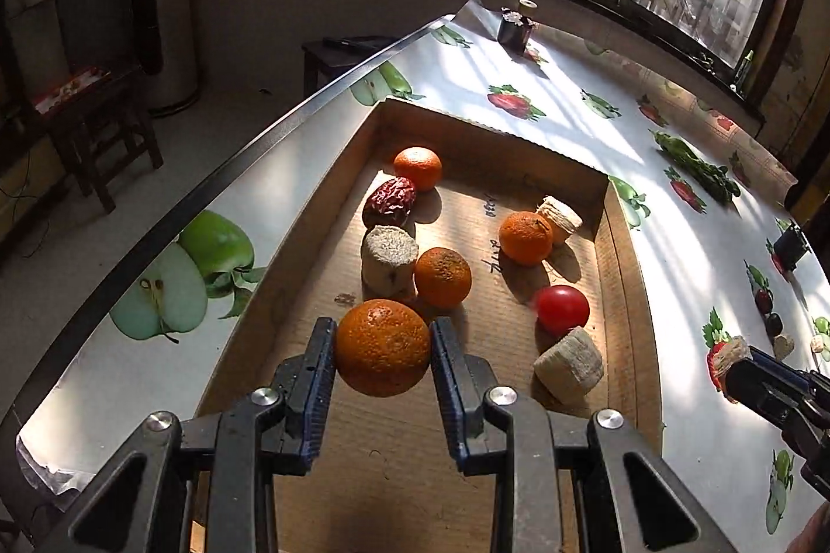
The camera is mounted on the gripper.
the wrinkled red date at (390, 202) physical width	0.029 metres
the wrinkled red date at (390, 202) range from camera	0.207 metres
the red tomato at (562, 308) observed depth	0.176 metres
